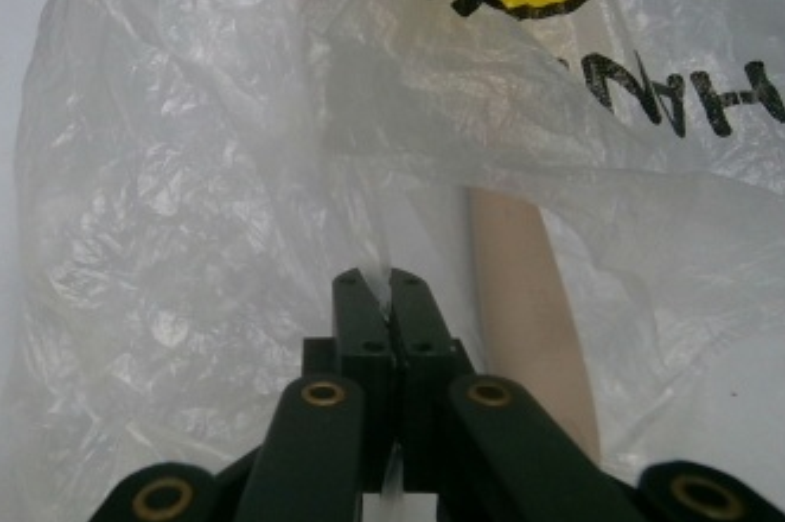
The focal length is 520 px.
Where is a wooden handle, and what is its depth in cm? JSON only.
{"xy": [532, 330], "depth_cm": 12.1}
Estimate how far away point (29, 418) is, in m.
0.112
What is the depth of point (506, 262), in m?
0.139
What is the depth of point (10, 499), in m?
0.107
